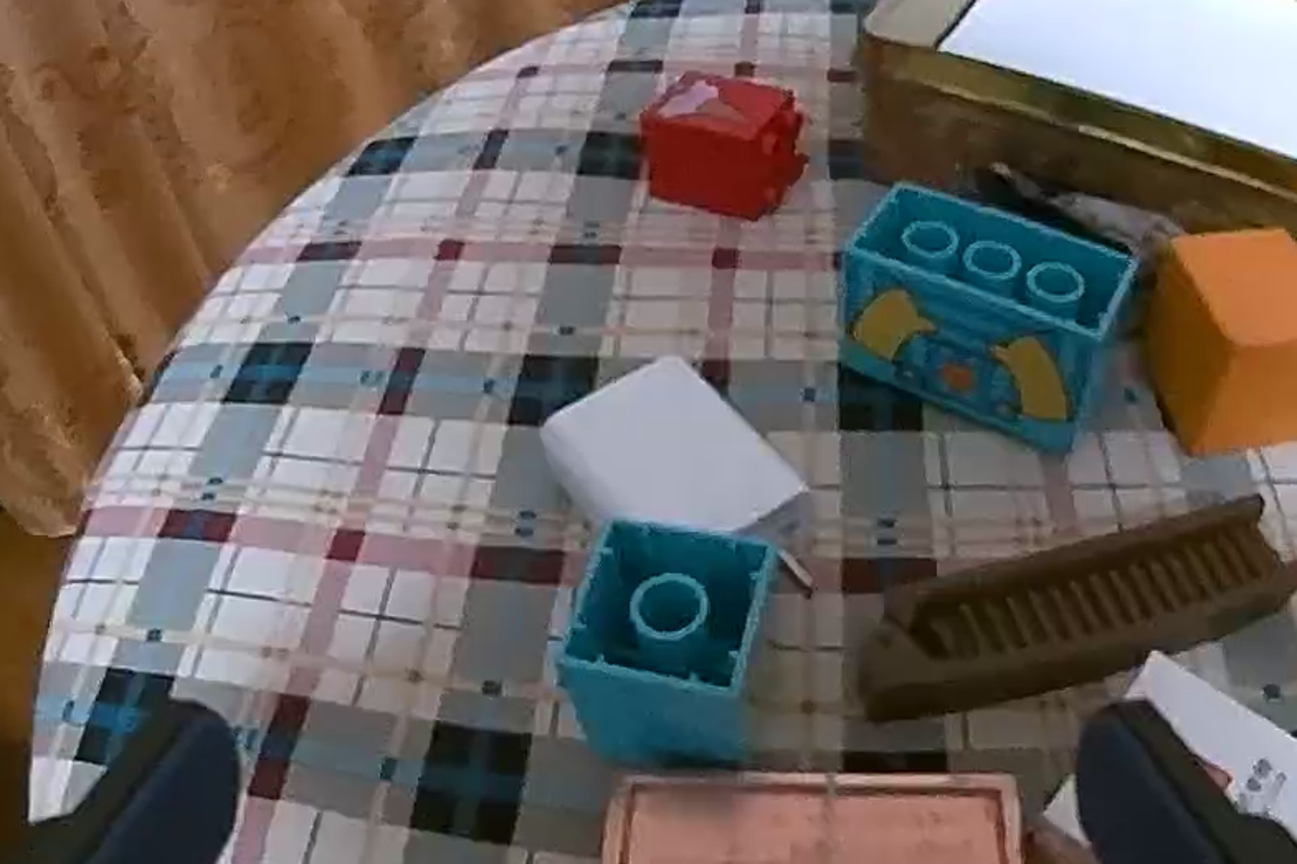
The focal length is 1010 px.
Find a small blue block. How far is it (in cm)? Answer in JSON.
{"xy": [650, 661], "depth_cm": 17.2}
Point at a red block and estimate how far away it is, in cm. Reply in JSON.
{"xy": [724, 139], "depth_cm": 29.0}
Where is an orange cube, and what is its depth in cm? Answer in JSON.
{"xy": [1246, 332], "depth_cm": 19.8}
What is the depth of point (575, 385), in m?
0.264
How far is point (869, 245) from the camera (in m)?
0.234
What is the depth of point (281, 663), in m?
0.208
